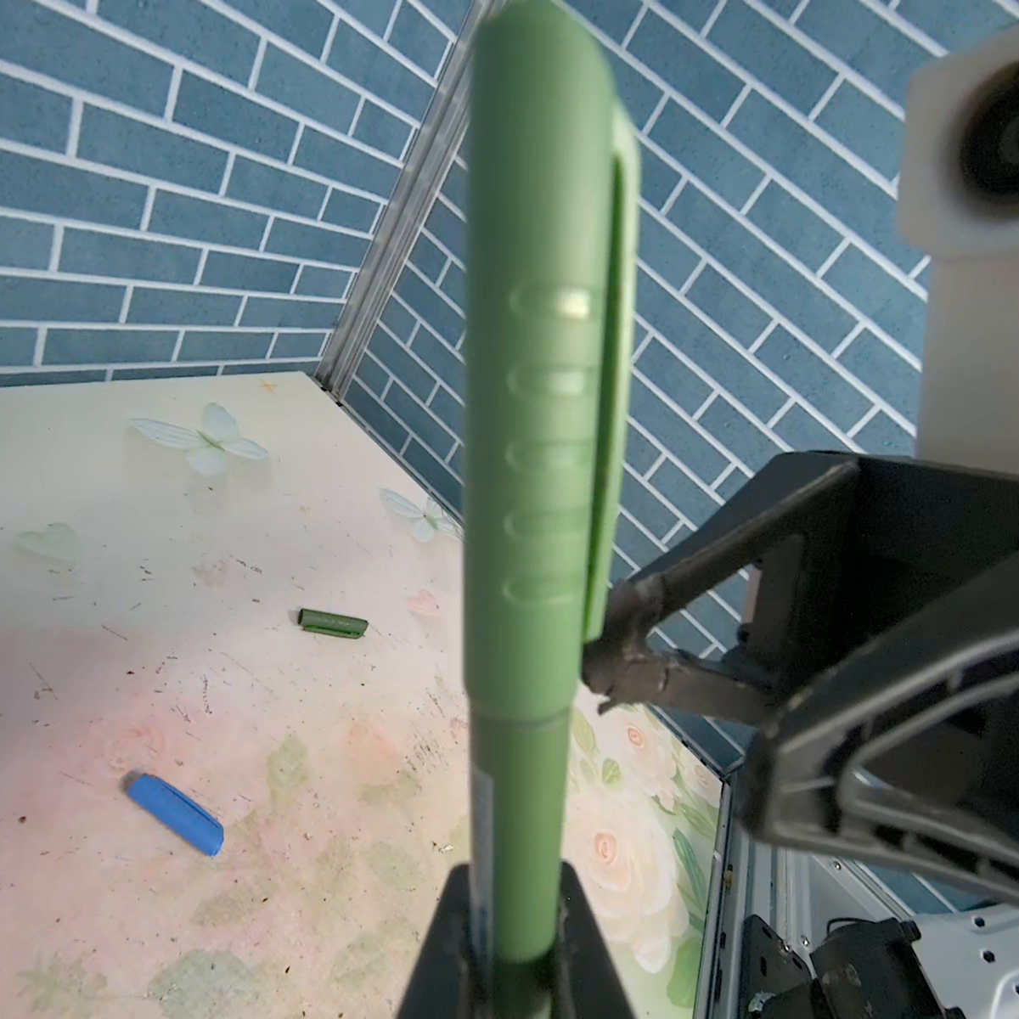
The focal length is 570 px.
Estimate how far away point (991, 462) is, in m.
0.12
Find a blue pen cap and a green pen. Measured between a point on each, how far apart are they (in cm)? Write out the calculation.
Blue pen cap: at (152, 794), depth ≈ 32.0 cm
Green pen: at (548, 136), depth ≈ 4.4 cm
Gap in the image plane ≈ 25.3 cm
Depth gap = 32.0 − 4.4 = 27.6 cm
Distance = √(gap in the image plane² + depth gap²) = √(25.3² + 27.6²) = 37.4 cm
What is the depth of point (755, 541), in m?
0.12
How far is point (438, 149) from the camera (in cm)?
64.1
